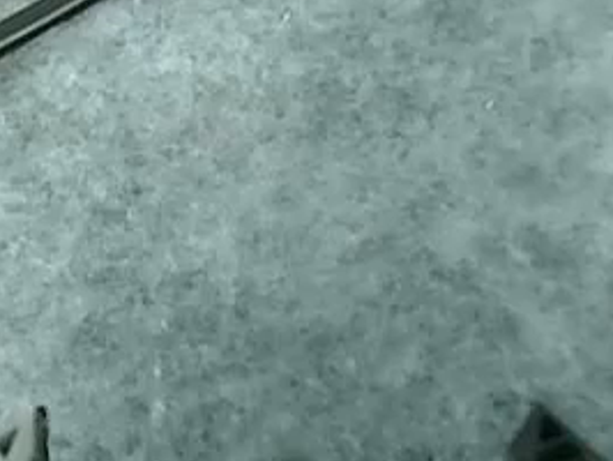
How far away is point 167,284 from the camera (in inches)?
6.10

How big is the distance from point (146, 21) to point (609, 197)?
75 millimetres

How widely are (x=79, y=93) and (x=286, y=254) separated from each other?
0.04 metres

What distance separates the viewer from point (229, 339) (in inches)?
5.97

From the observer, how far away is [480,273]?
0.493 feet

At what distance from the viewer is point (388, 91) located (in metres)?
0.16

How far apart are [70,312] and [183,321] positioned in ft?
0.06

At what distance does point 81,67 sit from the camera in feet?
0.55

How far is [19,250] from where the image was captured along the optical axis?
0.523ft

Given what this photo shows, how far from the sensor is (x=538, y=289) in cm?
14.9

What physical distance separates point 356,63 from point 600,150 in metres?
0.04

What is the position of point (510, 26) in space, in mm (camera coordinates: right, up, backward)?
(29, 30, -159)

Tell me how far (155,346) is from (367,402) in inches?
1.26

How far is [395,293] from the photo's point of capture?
0.15 m

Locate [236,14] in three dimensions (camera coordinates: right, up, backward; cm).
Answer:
(-1.1, 3.4, -16.5)

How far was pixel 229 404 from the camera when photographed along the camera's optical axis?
14.9 cm

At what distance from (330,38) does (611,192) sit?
1.82 inches

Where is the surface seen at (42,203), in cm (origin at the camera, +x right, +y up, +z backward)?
(-4.2, 0.4, -16.1)
